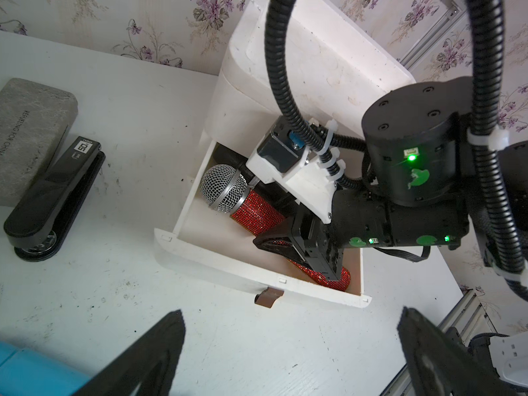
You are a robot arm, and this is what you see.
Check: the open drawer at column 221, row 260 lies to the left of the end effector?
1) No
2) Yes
2)
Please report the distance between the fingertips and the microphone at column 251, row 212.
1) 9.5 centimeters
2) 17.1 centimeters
2)
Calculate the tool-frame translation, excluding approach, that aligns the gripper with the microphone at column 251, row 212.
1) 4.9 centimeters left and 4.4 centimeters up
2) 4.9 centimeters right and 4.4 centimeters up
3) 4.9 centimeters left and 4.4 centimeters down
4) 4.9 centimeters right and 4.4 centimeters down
3)
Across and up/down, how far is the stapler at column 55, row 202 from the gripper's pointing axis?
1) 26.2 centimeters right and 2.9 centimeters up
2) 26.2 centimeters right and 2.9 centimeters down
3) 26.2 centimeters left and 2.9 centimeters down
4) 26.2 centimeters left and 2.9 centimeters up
3)
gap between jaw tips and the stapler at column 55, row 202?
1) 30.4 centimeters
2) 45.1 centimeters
1)
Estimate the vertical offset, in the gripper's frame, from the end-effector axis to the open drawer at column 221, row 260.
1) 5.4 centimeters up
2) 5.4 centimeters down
2)
